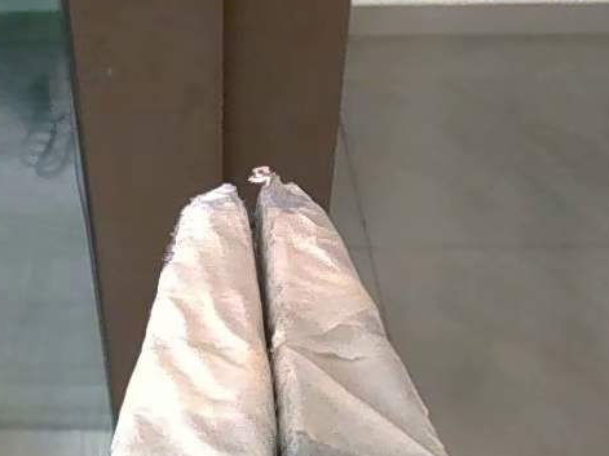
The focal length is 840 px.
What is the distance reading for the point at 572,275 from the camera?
63.72 inches

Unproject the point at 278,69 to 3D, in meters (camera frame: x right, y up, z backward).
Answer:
(-0.019, 0.101, -0.545)

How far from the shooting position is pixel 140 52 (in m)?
0.451

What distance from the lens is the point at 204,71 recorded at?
0.463 m

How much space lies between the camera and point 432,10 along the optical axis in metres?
2.322

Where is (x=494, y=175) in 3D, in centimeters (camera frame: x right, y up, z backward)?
(38.5, 10.8, -183.6)

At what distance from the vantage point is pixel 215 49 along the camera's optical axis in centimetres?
45.4

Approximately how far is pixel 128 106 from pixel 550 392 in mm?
1096

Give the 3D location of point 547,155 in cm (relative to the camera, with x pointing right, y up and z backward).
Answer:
(50.9, 15.3, -190.3)

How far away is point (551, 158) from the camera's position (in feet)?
6.220

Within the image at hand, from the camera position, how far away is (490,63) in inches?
86.20

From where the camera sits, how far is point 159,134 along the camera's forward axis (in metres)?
0.488

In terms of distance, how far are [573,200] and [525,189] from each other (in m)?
0.094

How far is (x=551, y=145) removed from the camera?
1938mm
